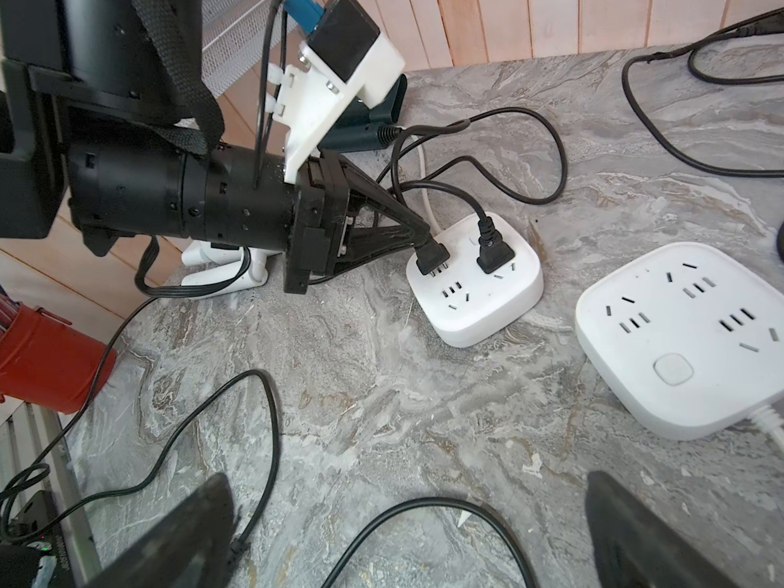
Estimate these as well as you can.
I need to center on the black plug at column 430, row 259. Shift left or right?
right
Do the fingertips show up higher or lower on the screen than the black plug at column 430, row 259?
lower
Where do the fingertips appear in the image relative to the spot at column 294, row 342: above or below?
below
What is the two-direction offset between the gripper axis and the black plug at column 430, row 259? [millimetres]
13 millimetres to the right; 22 millimetres down
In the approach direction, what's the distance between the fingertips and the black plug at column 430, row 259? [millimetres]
around 213 millimetres
